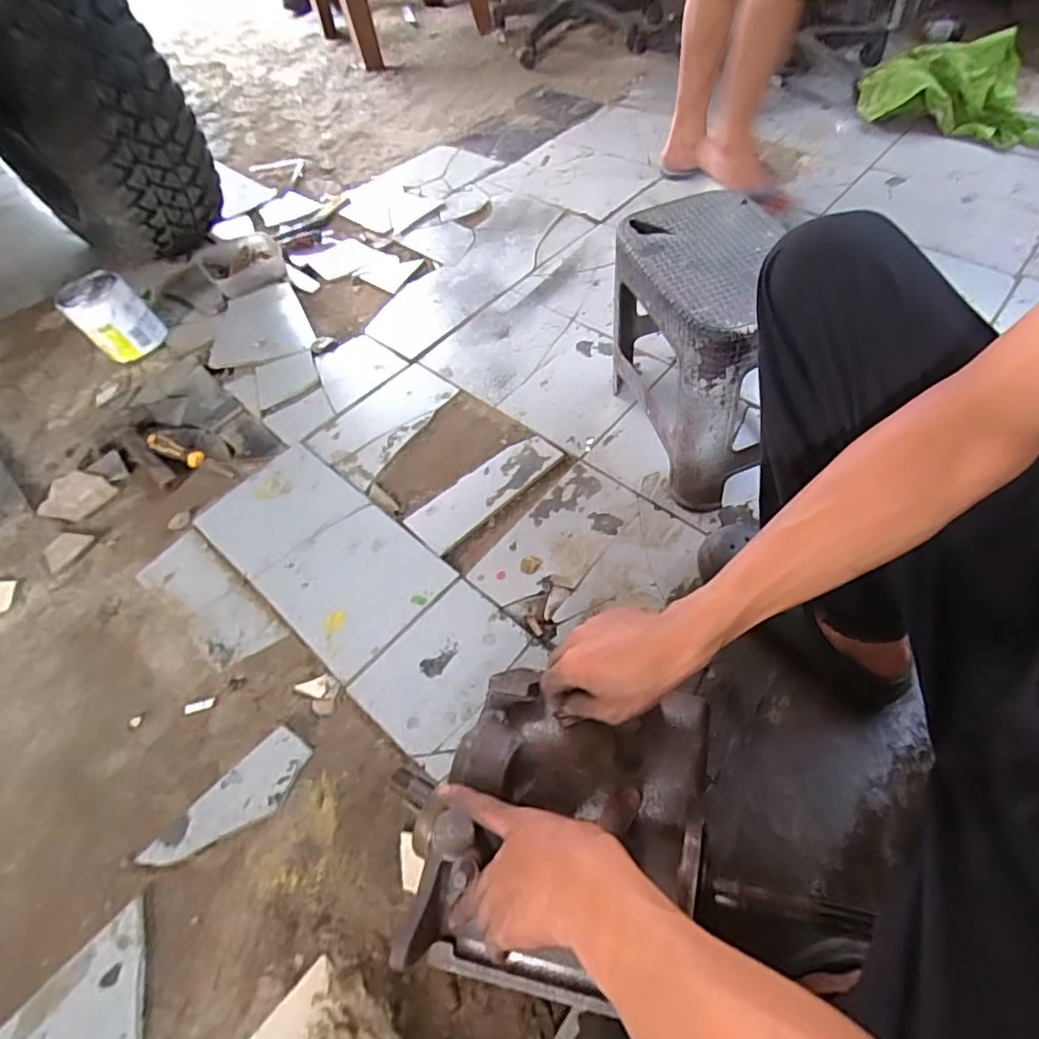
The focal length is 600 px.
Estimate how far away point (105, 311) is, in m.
1.071
